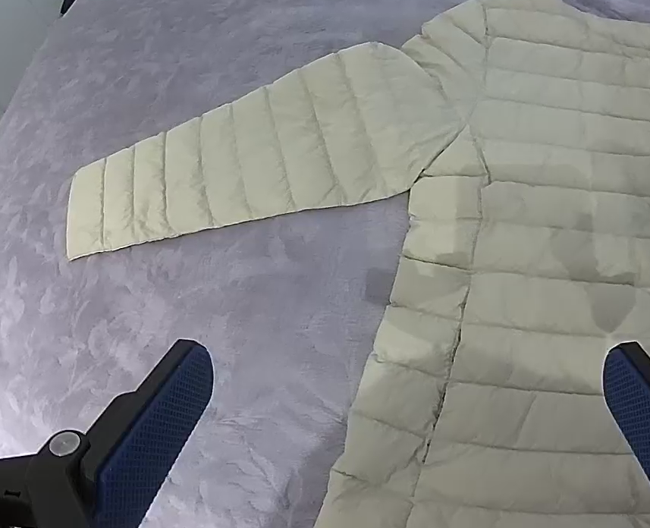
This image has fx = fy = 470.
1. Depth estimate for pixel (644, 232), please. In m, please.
Looks like 0.306 m.
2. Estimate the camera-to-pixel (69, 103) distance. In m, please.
It's 0.562 m away.
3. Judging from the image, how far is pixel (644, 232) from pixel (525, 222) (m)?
Somewhere around 0.100 m.
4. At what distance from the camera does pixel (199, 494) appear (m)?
Approximately 0.335 m.
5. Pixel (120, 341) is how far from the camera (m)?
Maybe 0.409 m.
